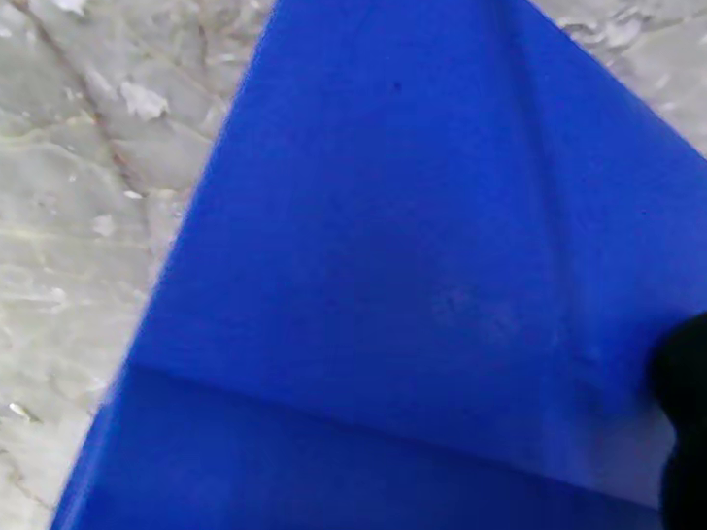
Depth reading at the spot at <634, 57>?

About 0.096 metres

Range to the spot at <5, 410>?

About 0.213 metres

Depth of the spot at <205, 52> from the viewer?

About 0.105 metres

